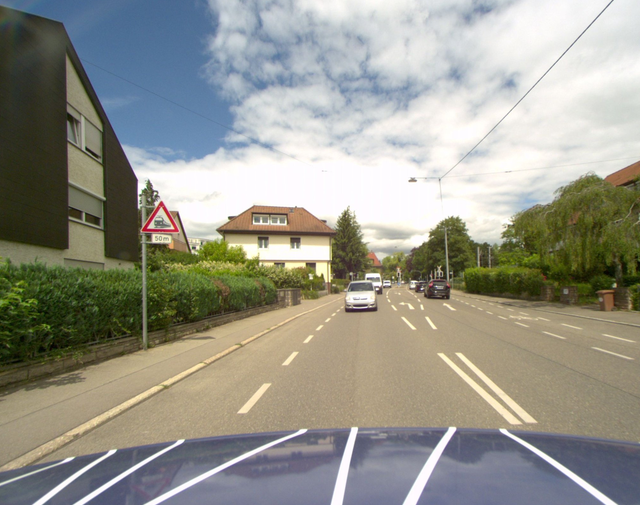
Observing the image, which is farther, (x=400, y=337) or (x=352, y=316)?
(x=352, y=316)

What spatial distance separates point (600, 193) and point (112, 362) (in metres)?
18.6

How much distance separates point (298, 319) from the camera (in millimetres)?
13142

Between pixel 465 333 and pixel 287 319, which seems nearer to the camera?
pixel 465 333

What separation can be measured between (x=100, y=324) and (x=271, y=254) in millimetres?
26527

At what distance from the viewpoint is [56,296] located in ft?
17.9

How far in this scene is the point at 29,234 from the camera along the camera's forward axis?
9674 millimetres

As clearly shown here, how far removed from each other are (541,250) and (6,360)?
845 inches

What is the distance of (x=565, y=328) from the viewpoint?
28.5 ft

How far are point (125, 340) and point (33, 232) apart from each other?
629 centimetres

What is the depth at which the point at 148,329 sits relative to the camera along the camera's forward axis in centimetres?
723

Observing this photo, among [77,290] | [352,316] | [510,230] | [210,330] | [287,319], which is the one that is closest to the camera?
[77,290]

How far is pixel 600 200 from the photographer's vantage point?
12.1 meters

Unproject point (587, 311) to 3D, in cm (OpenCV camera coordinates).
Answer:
(1265, 275, 1201)

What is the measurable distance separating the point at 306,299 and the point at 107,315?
19487 millimetres

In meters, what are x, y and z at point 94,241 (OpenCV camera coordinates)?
(-8.86, -0.33, 12.94)

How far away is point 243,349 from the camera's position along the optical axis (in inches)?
289

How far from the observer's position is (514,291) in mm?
19960

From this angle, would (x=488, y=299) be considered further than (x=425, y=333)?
Yes

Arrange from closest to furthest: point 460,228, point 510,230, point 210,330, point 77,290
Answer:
point 77,290 < point 210,330 < point 510,230 < point 460,228

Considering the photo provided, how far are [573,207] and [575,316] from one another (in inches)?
205

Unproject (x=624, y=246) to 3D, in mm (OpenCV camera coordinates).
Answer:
(12543, -300, 10537)

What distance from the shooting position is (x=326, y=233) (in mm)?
32914
